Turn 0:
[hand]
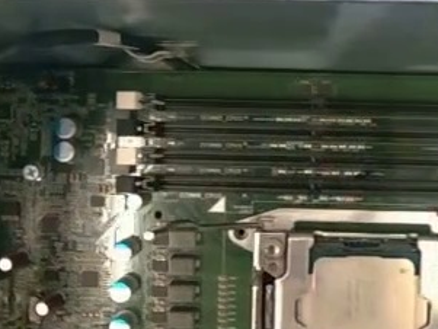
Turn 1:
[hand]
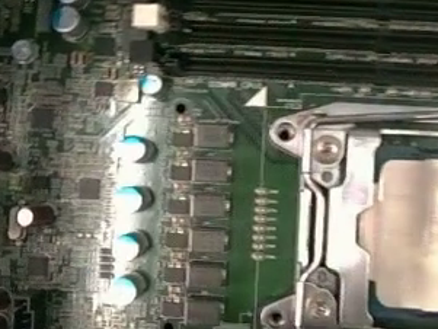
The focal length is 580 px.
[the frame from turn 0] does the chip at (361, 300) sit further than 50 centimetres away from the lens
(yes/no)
No.

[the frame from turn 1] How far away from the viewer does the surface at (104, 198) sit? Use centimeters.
17.9

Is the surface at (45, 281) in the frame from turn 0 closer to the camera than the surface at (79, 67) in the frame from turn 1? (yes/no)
No.

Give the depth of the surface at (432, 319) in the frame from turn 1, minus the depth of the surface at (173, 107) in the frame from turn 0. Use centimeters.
-6.1

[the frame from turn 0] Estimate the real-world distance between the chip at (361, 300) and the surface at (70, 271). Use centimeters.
11.3

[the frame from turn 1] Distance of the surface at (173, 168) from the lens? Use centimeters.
17.7

